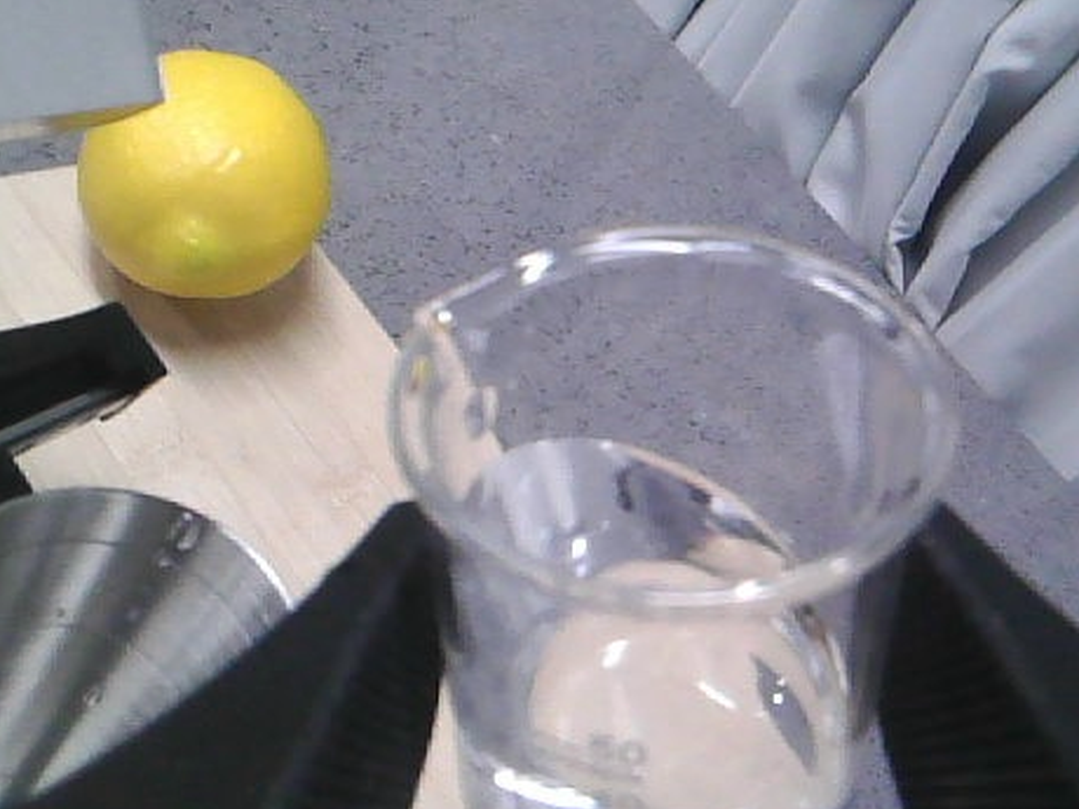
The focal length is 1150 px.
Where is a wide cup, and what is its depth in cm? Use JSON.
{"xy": [676, 437], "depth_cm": 12.7}
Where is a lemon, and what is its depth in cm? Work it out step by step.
Location: (202, 188)
Edge pixels: (120, 269), (296, 94)
Apparent span = sqrt((296 - 120)^2 + (269 - 94)^2) = 248 px
Actual span: about 6.6 cm
Distance = focal length * actual span / apparent span = 1150 * 6.6 / 248 = 30.6 cm
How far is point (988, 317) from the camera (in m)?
0.61
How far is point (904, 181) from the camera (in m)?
0.61
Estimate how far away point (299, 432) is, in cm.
33.1
